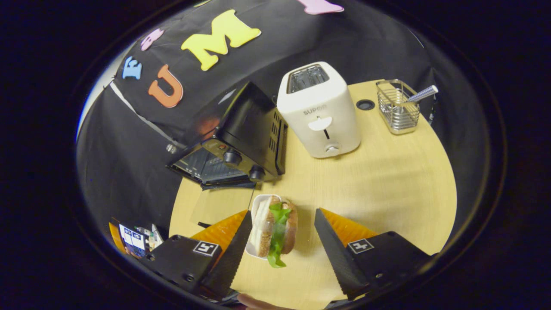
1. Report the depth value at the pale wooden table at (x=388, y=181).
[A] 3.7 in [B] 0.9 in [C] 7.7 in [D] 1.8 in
C
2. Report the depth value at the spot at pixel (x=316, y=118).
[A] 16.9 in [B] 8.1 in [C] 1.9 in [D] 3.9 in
B
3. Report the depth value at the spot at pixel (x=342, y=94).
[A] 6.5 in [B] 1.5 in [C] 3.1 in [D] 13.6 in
A
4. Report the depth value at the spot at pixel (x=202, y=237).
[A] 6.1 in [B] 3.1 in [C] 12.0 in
B
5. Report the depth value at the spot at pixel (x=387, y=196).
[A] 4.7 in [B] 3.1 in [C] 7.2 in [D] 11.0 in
C
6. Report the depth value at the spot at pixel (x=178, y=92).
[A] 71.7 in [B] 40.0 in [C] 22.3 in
C
